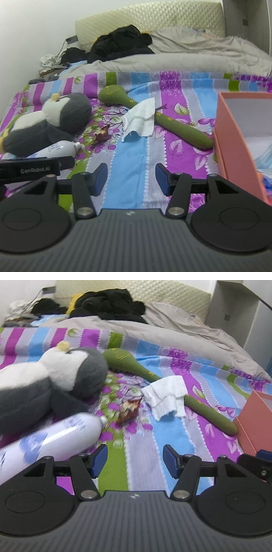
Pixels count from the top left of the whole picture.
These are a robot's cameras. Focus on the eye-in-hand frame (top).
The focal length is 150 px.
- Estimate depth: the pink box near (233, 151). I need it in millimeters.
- Maybe 192 mm.
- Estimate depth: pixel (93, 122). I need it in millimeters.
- Maybe 443 mm.
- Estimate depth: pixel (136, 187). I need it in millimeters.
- Maybe 268 mm.
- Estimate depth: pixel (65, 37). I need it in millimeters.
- Maybe 1580 mm.
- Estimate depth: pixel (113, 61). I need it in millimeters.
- Maybe 770 mm.
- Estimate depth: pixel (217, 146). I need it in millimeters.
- Maybe 272 mm.
